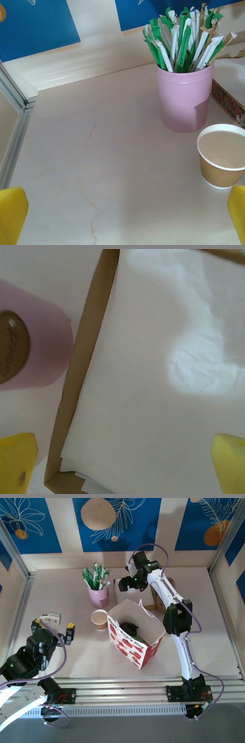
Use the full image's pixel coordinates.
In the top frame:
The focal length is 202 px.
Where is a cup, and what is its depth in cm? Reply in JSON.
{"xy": [228, 156], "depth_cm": 37.2}
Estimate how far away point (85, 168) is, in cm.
44.0
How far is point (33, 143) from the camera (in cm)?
52.7
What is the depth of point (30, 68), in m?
0.637
